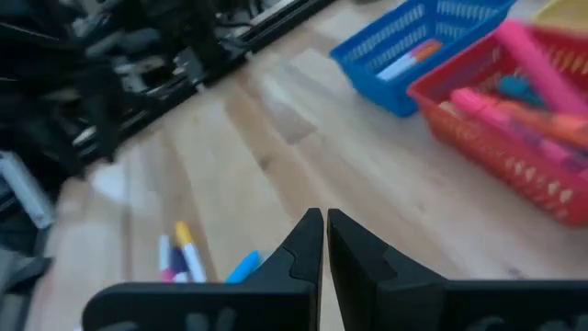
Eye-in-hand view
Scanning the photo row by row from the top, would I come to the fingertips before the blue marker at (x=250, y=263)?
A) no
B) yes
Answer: B
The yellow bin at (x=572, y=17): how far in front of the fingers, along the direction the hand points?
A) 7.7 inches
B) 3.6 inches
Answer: A
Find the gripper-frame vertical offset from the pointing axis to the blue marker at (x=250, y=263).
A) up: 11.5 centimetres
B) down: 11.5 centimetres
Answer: B
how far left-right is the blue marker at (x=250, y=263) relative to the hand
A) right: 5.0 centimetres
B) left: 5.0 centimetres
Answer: B
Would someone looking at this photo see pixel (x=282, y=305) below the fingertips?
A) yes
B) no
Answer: A
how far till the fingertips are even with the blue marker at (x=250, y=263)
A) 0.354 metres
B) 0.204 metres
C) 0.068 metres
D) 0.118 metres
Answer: D
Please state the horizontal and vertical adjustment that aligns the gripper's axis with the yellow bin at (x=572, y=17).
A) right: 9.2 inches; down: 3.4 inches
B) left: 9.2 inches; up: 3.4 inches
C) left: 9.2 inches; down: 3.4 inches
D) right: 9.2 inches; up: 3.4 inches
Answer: D
